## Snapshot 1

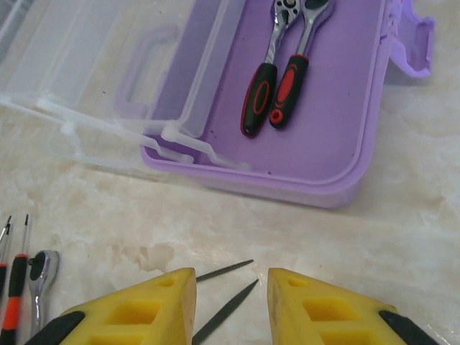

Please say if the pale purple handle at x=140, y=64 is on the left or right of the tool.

Left.

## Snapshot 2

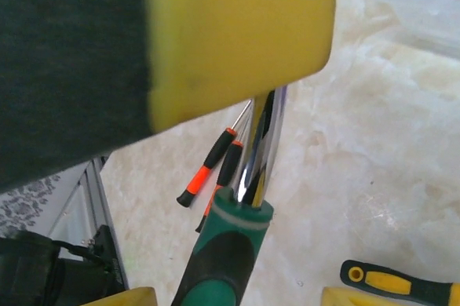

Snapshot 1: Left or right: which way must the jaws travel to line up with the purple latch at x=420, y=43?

Right.

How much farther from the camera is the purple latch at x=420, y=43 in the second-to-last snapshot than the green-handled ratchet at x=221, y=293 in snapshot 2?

129mm.

